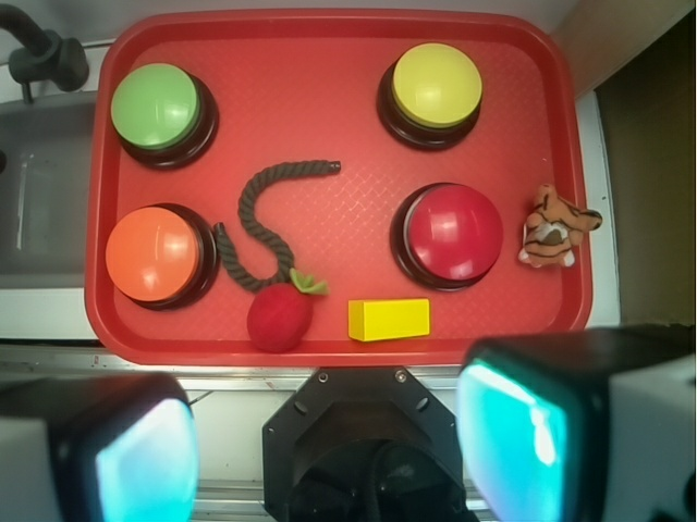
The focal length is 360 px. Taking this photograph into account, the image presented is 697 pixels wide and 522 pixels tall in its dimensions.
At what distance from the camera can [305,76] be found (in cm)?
30.6

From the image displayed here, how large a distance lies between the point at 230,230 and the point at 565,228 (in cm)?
26.5

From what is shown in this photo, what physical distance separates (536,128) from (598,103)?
0.251ft

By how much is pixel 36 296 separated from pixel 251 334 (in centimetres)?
19.7

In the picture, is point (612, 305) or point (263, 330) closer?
point (263, 330)

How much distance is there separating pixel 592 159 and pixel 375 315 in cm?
24.7

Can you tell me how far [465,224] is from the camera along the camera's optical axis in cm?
26.3

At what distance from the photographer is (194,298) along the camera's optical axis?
0.923ft

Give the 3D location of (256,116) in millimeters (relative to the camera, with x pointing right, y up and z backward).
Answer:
(-63, 127, -302)

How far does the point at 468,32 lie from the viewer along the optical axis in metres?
0.303

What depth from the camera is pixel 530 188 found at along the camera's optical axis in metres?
0.300

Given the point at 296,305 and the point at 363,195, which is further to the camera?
the point at 363,195

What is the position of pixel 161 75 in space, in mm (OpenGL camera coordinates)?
(-133, 150, -272)

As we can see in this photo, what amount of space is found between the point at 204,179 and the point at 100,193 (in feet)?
0.271

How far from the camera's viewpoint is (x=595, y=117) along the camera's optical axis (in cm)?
31.1

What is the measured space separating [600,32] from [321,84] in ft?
0.737

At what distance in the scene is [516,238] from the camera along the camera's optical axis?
297 millimetres

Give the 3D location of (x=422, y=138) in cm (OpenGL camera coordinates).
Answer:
(7.4, 10.3, -28.8)

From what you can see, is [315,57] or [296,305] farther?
[315,57]

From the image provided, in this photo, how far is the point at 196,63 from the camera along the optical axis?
1.003 feet

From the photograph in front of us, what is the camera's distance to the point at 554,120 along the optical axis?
11.76 inches
